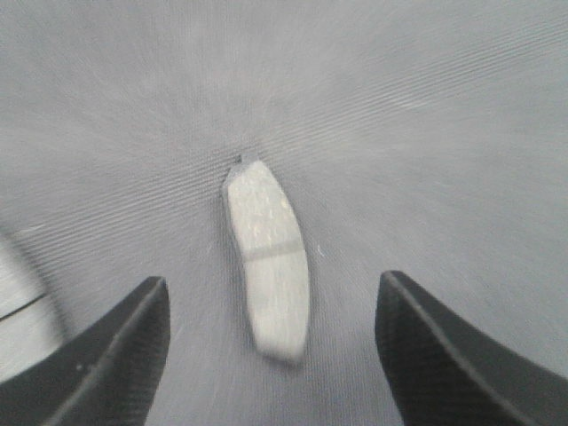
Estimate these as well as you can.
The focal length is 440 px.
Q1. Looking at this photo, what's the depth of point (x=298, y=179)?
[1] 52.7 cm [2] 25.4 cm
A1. [2]

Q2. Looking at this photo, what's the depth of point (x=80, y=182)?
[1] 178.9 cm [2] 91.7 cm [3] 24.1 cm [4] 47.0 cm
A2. [3]

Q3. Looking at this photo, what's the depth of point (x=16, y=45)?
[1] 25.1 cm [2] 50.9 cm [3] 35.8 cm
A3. [1]

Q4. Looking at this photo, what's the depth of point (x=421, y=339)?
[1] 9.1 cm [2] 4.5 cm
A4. [1]

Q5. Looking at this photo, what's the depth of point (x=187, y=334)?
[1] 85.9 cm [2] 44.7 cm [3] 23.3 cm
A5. [3]

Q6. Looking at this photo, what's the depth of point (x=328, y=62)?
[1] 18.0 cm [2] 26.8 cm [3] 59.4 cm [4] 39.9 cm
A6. [2]

